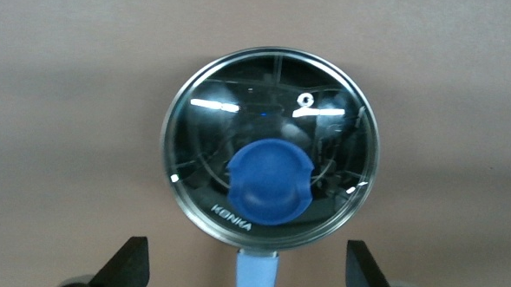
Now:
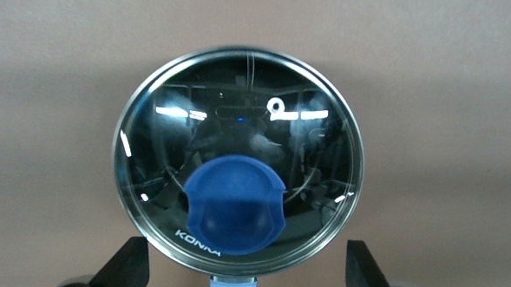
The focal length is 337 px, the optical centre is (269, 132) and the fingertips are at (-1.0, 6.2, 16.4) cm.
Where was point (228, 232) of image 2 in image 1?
[263, 204]
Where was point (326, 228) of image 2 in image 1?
[342, 210]
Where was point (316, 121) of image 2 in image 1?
[338, 115]
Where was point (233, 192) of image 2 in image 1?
[269, 170]
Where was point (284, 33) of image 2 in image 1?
[310, 36]
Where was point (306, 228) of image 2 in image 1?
[319, 214]
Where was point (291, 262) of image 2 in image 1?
[311, 239]
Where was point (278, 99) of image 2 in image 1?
[307, 93]
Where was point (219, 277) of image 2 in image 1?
[247, 249]
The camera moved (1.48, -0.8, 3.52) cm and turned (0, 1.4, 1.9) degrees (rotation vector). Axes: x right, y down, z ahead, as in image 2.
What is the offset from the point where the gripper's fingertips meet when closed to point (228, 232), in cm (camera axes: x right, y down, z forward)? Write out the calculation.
Match in image 1: (263, 204)
Lens distortion: small
With the camera's turn undone = (263, 204) rotated by (0, -1.4, -1.9) degrees = (257, 204)
Shift in x = 257 − 228 = 29 px
Pixels from centre = 257 − 269 = -12 px
Depth = (focal length × move right − pixels from centre × move ahead) / shift = (337 × 1.48 − (-12) × 3.52) / 29 = (498.76 − (-42.24)) / 29 = 541 / 29 = 18.7 cm
Right of the camera = (x − centre x) × depth / focal length = (228 − 269) × 18.7 / 337 = -2.3 cm
Down from the camera = (y − centre y) × depth / focal length = (232 − 132) × 18.7 / 337 = 5.5 cm
Offset = (right, down, depth) − fingertips = (-2.3, 5.5, 18.7) − (-1.0, 6.2, 16.4) = (-1.3, -0.7, 2.3) cm
Would the fingertips close on that exact spot? no
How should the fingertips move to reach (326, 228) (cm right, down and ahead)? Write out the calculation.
Match in image 1: (342, 210)
Lens distortion: small
With the camera's turn undone = (342, 210) rotated by (0, -1.4, -1.9) degrees = (336, 207)
Shift in y = 207 − 228 = -21 px
Pixels from centre = 207 − 132 = 75 px
Depth = (focal length × move down − pixels from centre × move ahead) / shift = (337 × (-0.8) − 75 × 3.52) / (-21) = (-269.6 − 264) / (-21) = -533.6 / (-21) = 25.4 cm
Right of the camera = (x − centre x) × depth / focal length = (326 − 269) × 25.4 / 337 = 4.3 cm
Down from the camera = (y − centre y) × depth / focal length = (228 − 132) × 25.4 / 337 = 7.2 cm
Offset = (right, down, depth) − fingertips = (4.3, 7.2, 25.4) − (-1.0, 6.2, 16.4) = (5.3, 1.0, 9.0) cm
Would the fingertips close on that exact spot? no
